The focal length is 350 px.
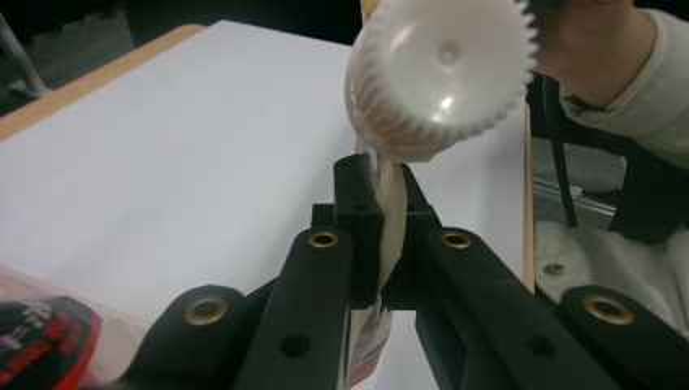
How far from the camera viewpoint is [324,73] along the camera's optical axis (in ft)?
1.614

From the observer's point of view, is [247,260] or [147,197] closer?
[247,260]

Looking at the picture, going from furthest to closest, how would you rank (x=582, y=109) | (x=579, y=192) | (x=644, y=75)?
(x=579, y=192) → (x=582, y=109) → (x=644, y=75)

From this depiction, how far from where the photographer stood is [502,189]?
0.350 m

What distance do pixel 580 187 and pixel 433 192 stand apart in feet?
4.447

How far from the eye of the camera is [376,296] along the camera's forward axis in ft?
0.289

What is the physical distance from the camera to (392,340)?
235 millimetres

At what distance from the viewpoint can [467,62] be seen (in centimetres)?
6.8

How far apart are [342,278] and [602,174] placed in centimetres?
174.5

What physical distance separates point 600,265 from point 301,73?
0.426 metres

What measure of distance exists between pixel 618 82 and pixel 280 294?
12.99 inches

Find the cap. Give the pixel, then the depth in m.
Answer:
(442, 73), 0.069 m

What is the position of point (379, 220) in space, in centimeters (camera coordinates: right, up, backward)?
(0.9, -0.6, -8.4)

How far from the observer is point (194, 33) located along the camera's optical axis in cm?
58.1

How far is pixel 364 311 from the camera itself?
0.090 metres

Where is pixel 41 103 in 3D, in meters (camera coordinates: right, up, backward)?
(-0.369, 0.112, -0.427)

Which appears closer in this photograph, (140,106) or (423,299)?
(423,299)

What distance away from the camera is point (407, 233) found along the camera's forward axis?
0.285 ft
